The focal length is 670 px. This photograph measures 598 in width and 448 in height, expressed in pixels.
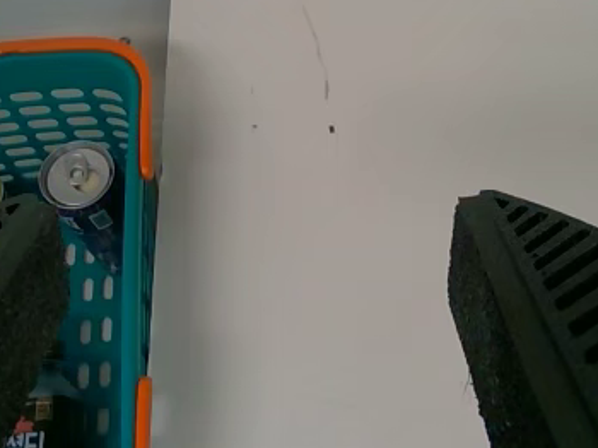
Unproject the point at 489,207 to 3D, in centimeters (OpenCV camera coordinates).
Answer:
(3.3, -0.3, 11.4)

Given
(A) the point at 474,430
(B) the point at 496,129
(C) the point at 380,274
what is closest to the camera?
(A) the point at 474,430

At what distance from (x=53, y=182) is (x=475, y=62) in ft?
1.081

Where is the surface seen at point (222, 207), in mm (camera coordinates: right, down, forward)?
(-54, -12, 476)

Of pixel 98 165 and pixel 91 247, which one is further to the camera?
pixel 91 247

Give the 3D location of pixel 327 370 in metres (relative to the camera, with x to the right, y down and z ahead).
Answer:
(0.018, 0.091, 0.434)

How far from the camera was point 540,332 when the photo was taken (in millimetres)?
87

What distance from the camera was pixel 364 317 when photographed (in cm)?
44.5

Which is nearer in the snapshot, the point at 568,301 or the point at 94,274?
the point at 568,301

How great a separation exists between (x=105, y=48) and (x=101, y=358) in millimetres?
266

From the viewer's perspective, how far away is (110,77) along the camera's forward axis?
1.608 feet

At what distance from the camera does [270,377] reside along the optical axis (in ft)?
1.424

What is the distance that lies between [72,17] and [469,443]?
1.834 ft

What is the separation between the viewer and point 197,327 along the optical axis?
0.447m

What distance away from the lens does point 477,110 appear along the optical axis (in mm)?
495

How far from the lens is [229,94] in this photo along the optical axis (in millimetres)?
508

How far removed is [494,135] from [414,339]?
163 millimetres

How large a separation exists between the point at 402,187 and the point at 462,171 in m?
0.045

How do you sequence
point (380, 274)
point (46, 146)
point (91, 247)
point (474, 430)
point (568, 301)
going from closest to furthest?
1. point (568, 301)
2. point (474, 430)
3. point (380, 274)
4. point (91, 247)
5. point (46, 146)

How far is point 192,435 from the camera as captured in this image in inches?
16.71

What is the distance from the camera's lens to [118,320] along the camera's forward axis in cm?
59.2

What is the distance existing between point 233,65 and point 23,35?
12.83 inches
